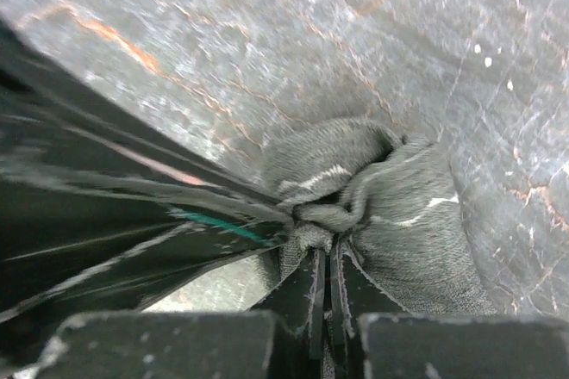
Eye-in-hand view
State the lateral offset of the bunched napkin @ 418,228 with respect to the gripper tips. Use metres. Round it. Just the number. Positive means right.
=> +0.03
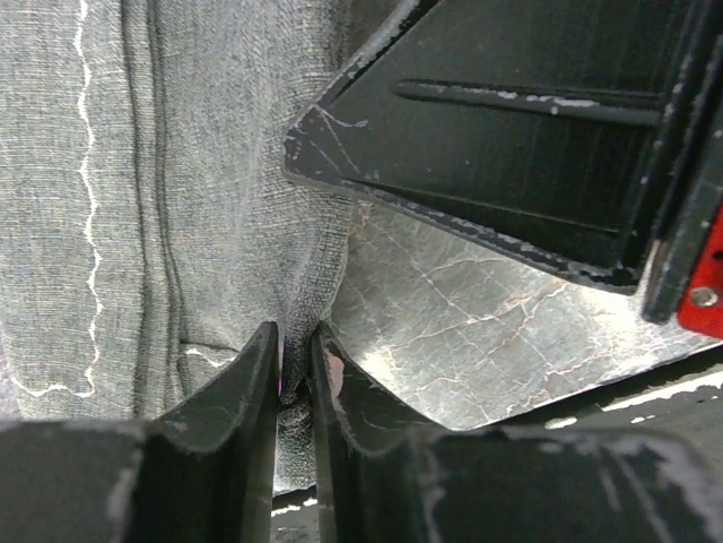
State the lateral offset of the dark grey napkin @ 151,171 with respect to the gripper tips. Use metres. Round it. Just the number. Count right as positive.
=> -0.05
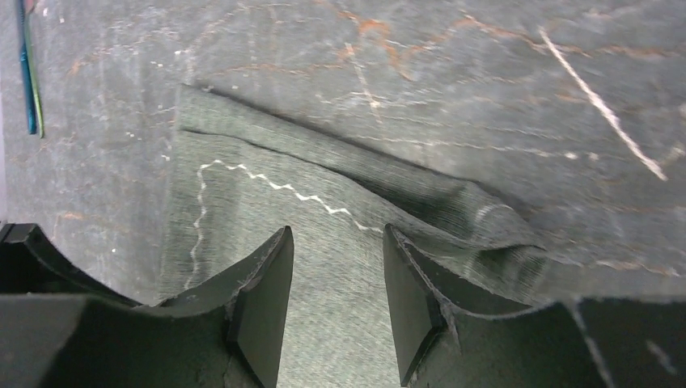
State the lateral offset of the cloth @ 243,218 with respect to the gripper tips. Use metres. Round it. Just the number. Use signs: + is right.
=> -0.07
